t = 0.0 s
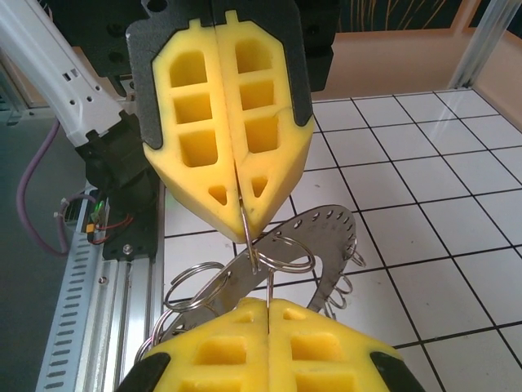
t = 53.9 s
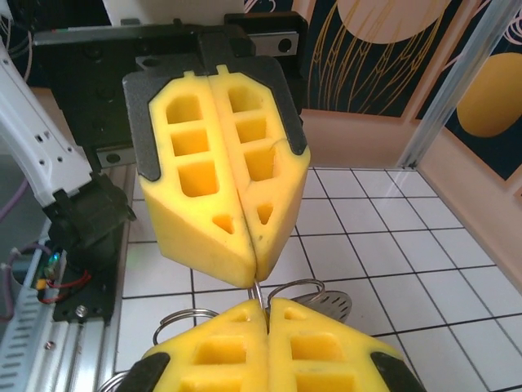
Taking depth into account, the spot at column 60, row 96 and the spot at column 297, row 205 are 9.2 cm apart.
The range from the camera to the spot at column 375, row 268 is 58.0 cm.
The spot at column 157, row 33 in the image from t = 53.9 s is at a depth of 11.3 cm.
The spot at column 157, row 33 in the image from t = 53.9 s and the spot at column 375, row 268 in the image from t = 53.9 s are 55.8 cm apart.
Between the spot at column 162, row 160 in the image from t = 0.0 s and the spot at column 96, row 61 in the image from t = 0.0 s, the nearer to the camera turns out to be the spot at column 162, row 160 in the image from t = 0.0 s.
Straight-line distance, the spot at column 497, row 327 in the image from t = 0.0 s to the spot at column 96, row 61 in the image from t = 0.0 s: 48.9 cm.
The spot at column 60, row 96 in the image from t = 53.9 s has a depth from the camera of 11.4 cm.
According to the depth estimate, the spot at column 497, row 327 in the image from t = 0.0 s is 39.0 cm from the camera.
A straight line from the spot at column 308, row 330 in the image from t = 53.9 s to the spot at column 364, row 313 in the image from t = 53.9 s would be 48.6 cm long.
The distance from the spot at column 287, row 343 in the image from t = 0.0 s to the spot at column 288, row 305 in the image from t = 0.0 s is 1.8 cm.
